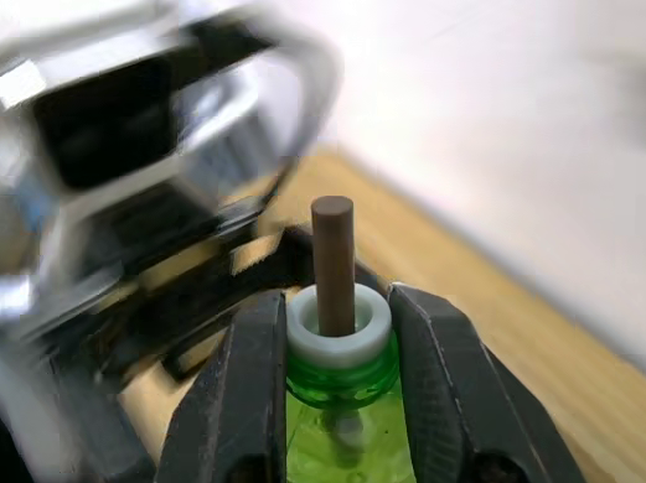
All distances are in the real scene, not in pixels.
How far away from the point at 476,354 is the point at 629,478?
0.729 ft

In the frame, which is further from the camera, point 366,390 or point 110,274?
point 110,274

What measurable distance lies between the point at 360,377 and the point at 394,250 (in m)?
0.342

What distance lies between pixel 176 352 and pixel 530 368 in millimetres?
225

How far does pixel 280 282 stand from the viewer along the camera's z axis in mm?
173

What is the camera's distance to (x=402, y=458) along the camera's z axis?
90mm

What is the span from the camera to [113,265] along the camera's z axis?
0.453 feet

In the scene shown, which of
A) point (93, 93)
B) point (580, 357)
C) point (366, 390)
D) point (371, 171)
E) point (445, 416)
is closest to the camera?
point (445, 416)

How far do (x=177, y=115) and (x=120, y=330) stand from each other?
65mm

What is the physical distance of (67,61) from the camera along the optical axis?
109mm

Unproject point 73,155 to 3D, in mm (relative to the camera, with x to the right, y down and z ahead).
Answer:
(-65, -22, 123)

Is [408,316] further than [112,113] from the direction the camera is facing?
No

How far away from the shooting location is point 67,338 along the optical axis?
142 mm

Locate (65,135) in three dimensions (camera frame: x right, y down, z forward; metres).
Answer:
(-0.064, -0.026, 0.116)

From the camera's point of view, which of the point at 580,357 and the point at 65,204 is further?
the point at 580,357

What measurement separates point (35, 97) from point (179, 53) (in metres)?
0.040

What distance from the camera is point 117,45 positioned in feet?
0.381

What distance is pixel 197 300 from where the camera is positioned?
0.152 m

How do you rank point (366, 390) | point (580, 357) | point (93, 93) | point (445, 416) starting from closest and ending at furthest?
point (445, 416), point (366, 390), point (93, 93), point (580, 357)

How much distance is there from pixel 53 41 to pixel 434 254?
0.333 metres

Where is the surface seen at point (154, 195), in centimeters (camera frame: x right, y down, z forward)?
(-5.3, -1.4, 14.9)

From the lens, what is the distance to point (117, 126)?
0.412 feet

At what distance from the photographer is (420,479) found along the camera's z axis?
0.242 ft
